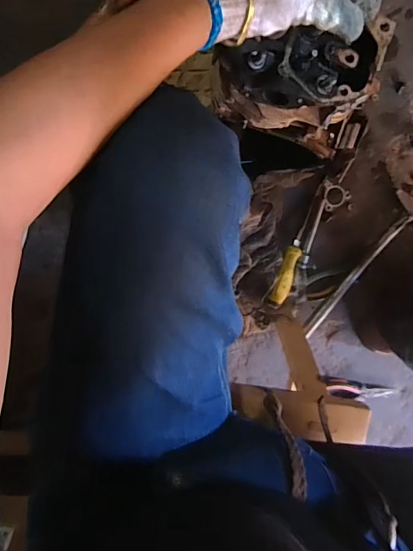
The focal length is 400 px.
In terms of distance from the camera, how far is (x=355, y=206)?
749mm

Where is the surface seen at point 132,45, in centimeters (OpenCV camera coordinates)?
(-4.2, -12.9, 20.3)

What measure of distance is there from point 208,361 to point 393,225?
0.552 metres

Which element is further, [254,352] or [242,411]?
[254,352]

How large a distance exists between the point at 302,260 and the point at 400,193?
0.689 ft

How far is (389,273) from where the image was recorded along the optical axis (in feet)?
2.496

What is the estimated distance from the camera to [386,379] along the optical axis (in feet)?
2.780

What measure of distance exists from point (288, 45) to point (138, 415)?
328 mm

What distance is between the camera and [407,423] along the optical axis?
880 mm

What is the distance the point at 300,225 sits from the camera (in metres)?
0.731

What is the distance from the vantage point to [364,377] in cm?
84.5

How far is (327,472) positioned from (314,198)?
45.9 cm

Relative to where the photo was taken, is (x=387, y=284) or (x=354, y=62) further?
(x=387, y=284)

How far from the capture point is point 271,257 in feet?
2.376

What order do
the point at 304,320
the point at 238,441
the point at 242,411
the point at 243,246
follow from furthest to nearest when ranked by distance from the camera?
the point at 304,320, the point at 243,246, the point at 242,411, the point at 238,441

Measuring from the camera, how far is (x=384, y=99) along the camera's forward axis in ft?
2.307

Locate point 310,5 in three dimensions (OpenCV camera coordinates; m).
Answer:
(0.073, -0.187, 0.256)

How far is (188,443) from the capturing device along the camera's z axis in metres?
0.358

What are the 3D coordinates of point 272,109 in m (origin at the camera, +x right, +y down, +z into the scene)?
(0.068, -0.171, 0.392)

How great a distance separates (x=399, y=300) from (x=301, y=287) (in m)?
0.171

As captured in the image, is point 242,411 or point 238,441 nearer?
point 238,441

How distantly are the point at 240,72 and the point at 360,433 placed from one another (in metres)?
0.476

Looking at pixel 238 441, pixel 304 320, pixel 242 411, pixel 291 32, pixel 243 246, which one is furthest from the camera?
pixel 304 320
